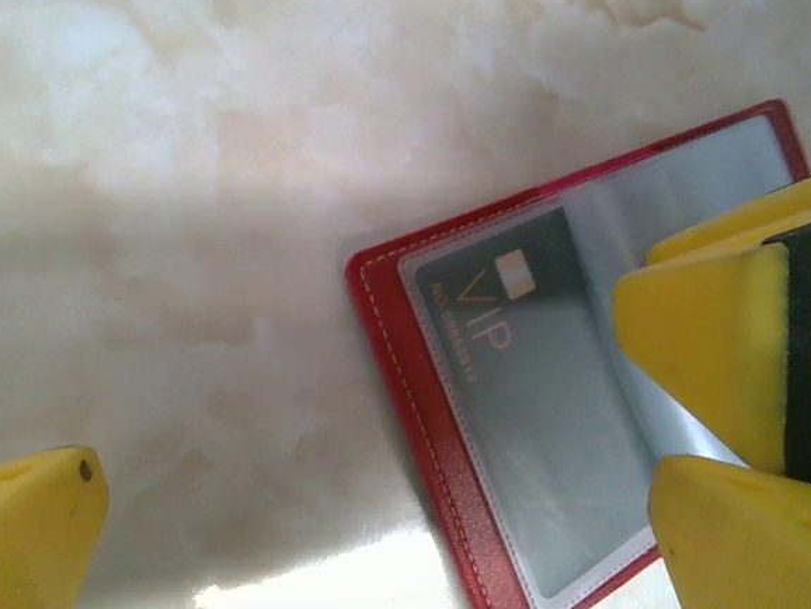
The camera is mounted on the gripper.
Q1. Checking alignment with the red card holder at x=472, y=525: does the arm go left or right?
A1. Looks like right.

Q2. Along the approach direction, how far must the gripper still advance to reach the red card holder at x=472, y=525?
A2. About 2.4cm along the axis.

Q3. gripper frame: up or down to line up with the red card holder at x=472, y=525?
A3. It's down in the gripper's frame.

